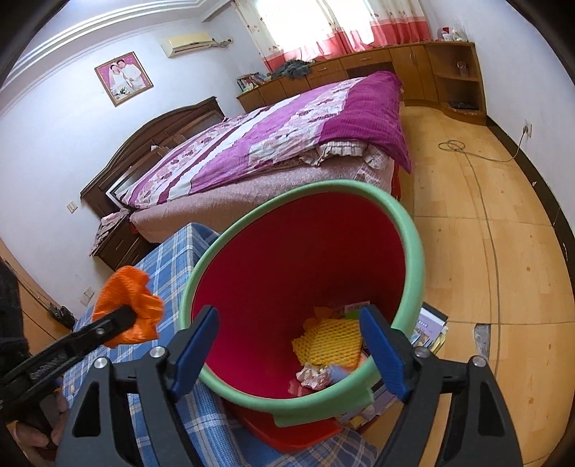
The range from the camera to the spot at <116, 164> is 1543 millimeters.
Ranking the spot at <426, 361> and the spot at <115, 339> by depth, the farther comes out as the spot at <115, 339>.
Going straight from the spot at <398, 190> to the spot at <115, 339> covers 864 millimeters.
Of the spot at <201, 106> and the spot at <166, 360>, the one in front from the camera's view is the spot at <166, 360>.
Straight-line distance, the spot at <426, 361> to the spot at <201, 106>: 3131 millimeters.
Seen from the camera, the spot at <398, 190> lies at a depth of 728 millimeters.
